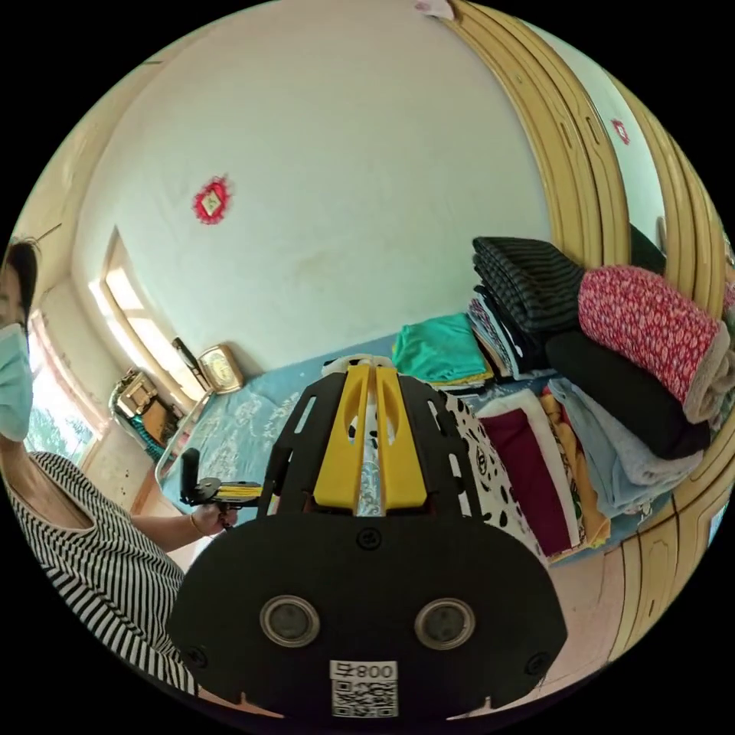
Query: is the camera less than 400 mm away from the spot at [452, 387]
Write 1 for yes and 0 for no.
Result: 0
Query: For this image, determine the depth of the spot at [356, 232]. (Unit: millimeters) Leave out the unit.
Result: 1117
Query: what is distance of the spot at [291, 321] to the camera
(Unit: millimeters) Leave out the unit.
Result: 1586
